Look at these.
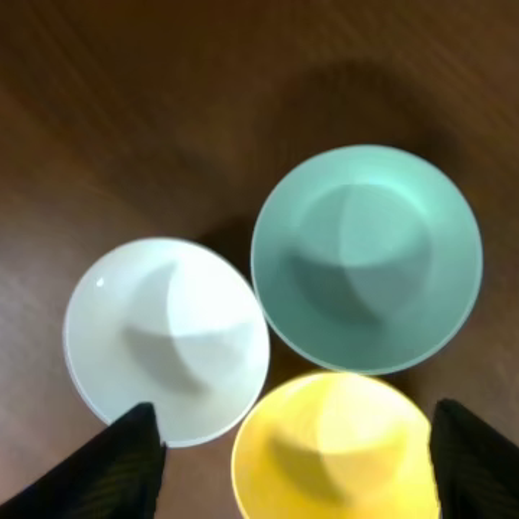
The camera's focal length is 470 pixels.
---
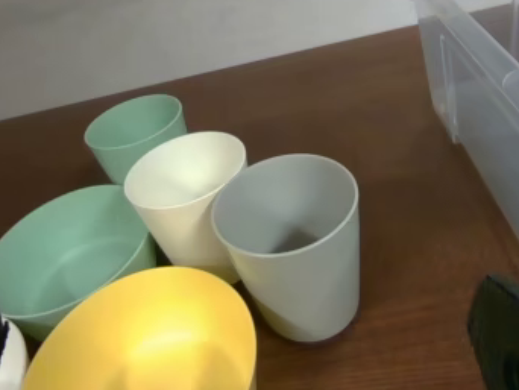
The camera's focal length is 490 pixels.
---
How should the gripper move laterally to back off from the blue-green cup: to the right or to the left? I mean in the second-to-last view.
Left
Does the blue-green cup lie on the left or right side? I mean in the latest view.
Left
